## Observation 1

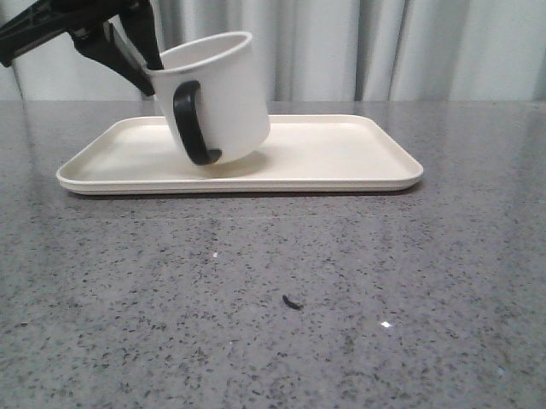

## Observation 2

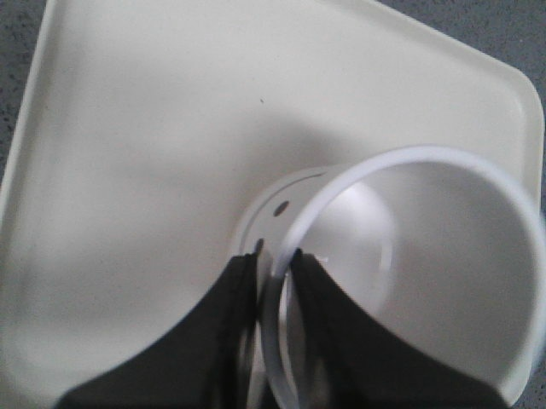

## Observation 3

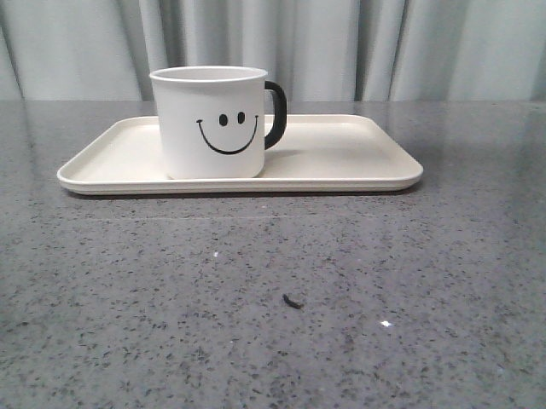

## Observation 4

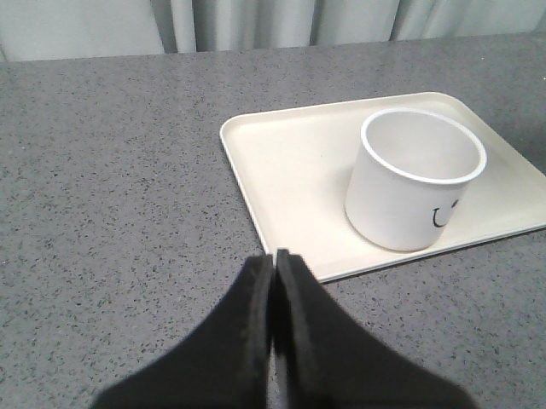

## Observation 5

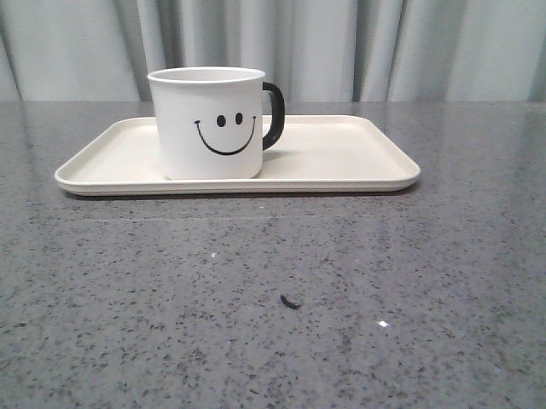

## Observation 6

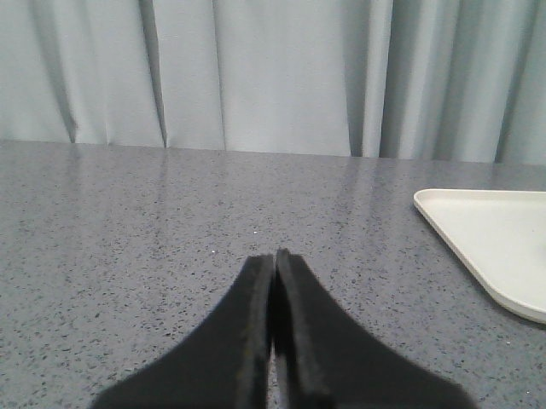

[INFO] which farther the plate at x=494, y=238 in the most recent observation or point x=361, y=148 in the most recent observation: Point x=361, y=148 in the most recent observation
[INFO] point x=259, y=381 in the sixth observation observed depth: 2.7 inches
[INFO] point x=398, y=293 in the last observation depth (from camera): 11.2 inches
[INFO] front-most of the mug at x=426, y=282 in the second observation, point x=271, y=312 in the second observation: Point x=271, y=312 in the second observation
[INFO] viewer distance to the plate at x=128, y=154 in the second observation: 7.1 inches
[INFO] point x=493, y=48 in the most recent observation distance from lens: 22.7 inches
